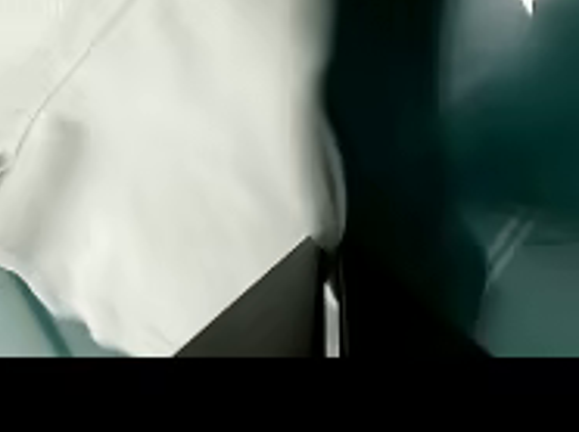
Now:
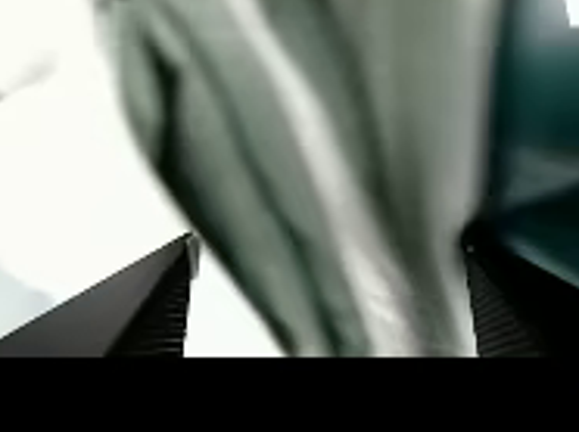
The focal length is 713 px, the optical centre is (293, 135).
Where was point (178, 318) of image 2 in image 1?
on the gripper
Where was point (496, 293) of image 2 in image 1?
on the gripper
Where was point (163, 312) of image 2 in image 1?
on the gripper
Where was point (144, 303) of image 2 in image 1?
on the gripper
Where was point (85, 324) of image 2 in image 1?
on the gripper
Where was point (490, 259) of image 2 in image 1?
on the gripper
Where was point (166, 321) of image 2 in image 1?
on the gripper
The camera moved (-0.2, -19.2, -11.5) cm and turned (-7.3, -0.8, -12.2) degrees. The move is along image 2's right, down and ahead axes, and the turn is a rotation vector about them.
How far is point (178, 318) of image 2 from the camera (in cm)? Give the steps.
Match in image 1: it moves with the camera, so can't triangulate
Depth by eye ≈ 15.2 cm
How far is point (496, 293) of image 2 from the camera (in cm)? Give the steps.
Match in image 1: it moves with the camera, so can't triangulate
Depth by eye ≈ 14.0 cm
